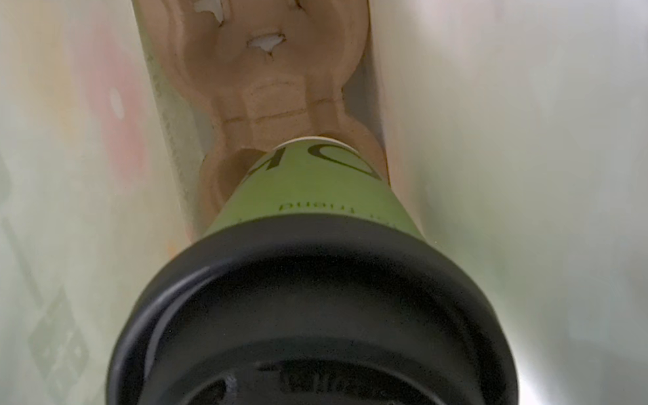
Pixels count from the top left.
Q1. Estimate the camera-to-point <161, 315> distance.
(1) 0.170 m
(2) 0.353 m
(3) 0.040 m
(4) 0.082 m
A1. 4

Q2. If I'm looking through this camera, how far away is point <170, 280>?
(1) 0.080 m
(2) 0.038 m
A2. 1

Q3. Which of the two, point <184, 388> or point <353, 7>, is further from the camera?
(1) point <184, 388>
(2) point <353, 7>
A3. 2

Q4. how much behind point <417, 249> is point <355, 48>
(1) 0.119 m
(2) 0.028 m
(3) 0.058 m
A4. 1

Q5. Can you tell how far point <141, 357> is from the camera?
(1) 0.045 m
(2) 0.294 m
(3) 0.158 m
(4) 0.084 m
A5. 4

